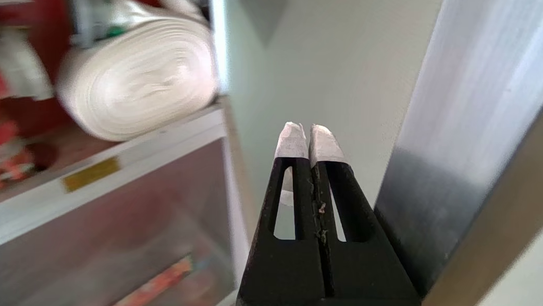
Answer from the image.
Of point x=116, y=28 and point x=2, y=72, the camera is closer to point x=2, y=72.
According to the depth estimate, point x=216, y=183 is 32.6 inches from the camera.
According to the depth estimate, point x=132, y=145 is 24.3 inches from the camera.
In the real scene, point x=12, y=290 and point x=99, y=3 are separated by 20.0 inches, point to point.
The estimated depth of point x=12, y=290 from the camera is 23.4 inches.
